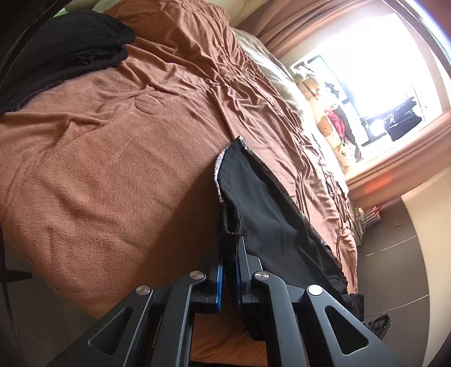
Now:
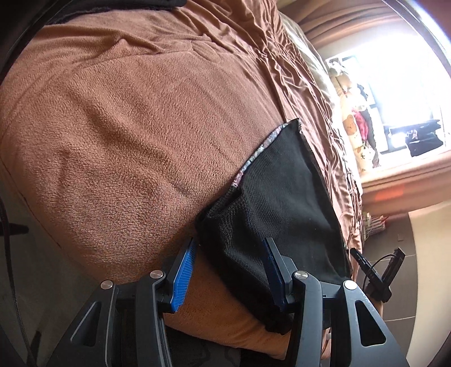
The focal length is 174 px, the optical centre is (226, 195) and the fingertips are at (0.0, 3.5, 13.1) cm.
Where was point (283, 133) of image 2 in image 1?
[227, 156]
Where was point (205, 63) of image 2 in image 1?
[147, 119]
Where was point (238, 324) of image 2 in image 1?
[205, 339]
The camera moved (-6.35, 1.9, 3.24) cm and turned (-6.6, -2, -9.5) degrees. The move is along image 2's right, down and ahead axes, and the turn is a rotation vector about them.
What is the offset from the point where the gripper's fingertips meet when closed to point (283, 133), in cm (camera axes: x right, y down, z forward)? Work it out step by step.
Same point in image 1: (227, 156)
Lens distortion: too large to triangulate
Depth ~ 27.0 cm
Right of the camera ~ 9.6 cm
Down from the camera ~ -10.6 cm
From the fingertips = (right, down, depth) - fingertips = (9.6, -10.6, 27.0) - (0.0, 3.5, 13.1) = (9.6, -14.1, 13.9) cm
Would closing now pinch that exact spot? no
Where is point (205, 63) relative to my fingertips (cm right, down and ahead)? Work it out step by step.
Same point in image 1: (147, 119)
Lens distortion: too large to triangulate
Depth ~ 18.8 cm
Right of the camera ~ -2.9 cm
Down from the camera ~ -18.3 cm
From the fingertips = (right, down, depth) - fingertips = (-2.9, -18.3, 18.8) - (0.0, 3.5, 13.1) = (-2.9, -21.8, 5.7) cm
Would closing now pinch that exact spot? no
